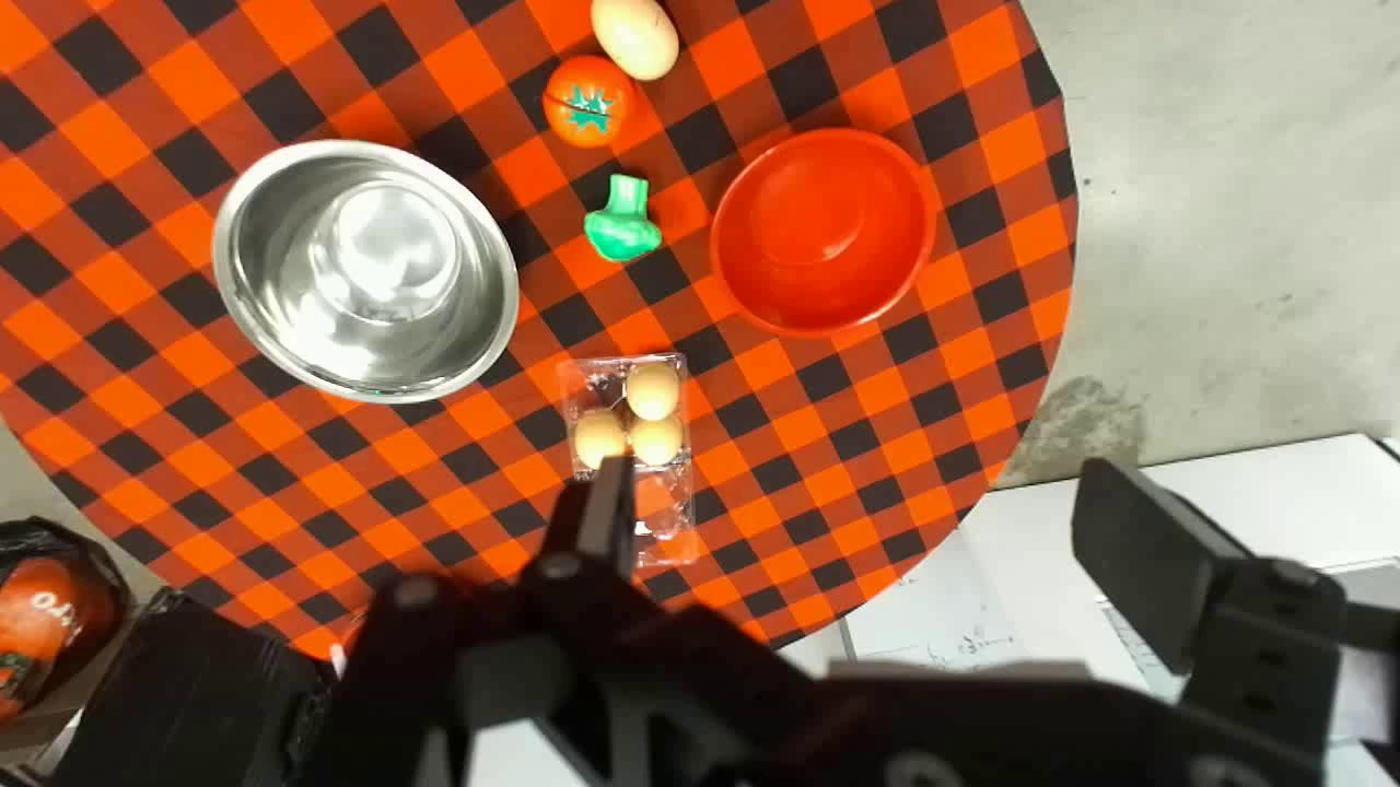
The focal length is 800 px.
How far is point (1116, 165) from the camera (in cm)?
131.0
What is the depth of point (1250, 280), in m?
1.449
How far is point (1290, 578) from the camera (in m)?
0.114
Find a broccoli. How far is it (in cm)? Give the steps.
Pixel: (623, 218)
Edge pixels: (609, 179), (630, 260)
Apparent size = √((630 − 609)² + (260 − 179)²) = 84 px
True size ≈ 5.9 cm
Distance from the camera = focal length × true size ÷ apparent size = 800 × 5.9 ÷ 84 = 56.2 cm
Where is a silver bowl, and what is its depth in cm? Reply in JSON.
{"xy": [366, 273], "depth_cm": 59.6}
